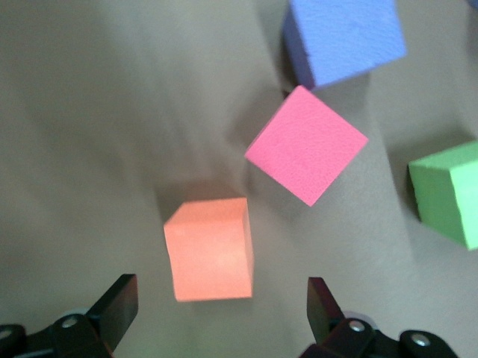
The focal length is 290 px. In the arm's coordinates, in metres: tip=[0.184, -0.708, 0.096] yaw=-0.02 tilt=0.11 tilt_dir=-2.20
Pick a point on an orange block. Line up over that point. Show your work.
Orange block: at (208, 233)
Spot straight below the gripper: (229, 263)
Error right in the image: about -0.014 m
Error up in the image: about 0.022 m
Image right, in the arm's axes = (cos(yaw), sin(yaw)) = (cos(-0.02), sin(-0.02)) = (1.000, -0.020)
Image up, in the arm's axes = (-sin(yaw), cos(yaw)) = (0.020, 1.000)
Move = error right * image right + error up * image up = -0.014 * (1.000, -0.020) + 0.022 * (0.020, 1.000) = (-0.014, 0.022) m
New position = tip + move = (0.184, -0.708) + (-0.014, 0.022) = (0.170, -0.686) m
Distance to move = sqrt((-0.014)^2 + 0.022^2) = 0.026 m
Lined up before moving (within 0.02 m)? 0.026 >= 0.02, so no
